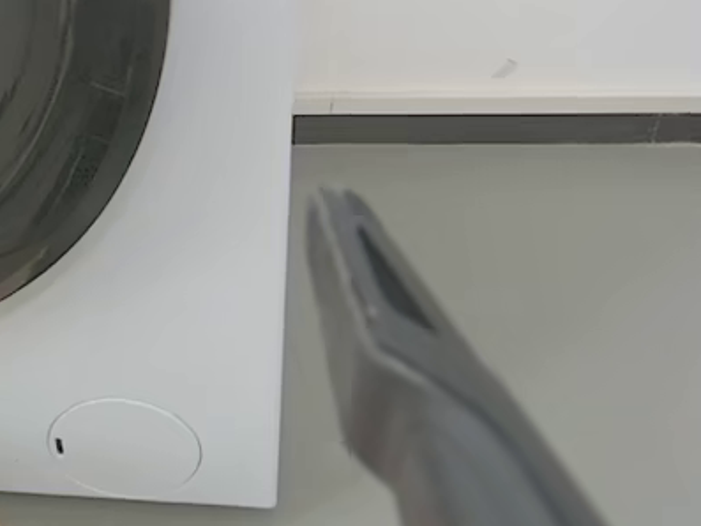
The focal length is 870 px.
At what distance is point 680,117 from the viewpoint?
1203 mm

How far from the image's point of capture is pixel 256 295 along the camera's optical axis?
563 mm

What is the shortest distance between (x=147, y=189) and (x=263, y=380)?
0.173 meters

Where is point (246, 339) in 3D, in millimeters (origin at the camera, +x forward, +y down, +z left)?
(587, 51, 69)

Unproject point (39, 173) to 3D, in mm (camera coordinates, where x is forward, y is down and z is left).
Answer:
(442, -46, 164)

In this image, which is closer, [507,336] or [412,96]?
[507,336]

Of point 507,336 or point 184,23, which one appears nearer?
point 184,23

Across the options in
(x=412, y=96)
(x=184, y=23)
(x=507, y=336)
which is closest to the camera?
(x=184, y=23)

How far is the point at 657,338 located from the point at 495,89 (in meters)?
0.371

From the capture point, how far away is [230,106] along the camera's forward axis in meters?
0.476

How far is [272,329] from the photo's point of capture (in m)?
0.582

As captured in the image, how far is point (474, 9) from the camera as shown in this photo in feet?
3.564

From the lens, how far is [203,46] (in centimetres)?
45.2

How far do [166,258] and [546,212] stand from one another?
0.650 m

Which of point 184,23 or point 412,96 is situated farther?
point 412,96

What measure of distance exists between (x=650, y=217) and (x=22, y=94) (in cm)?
84.3

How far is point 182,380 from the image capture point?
0.606 m

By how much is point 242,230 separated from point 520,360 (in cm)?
44.4

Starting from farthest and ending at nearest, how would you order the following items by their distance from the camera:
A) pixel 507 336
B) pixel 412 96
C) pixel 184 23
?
pixel 412 96, pixel 507 336, pixel 184 23

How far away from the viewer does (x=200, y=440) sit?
0.645m

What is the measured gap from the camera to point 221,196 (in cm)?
51.2

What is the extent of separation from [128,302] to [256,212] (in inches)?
4.34

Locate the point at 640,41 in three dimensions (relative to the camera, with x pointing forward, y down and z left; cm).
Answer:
(113.8, -26.9, -33.7)
